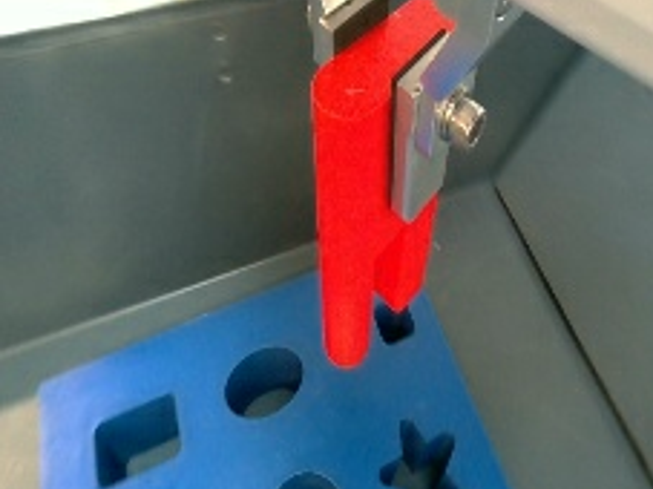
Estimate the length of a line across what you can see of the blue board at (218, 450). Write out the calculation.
Physical size ≈ 23.9 cm
Endpoints: (44, 450), (490, 450)
Apparent size = 490 - 44 = 446 px
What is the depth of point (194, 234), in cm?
32.4
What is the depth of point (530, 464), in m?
0.300
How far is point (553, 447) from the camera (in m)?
0.306
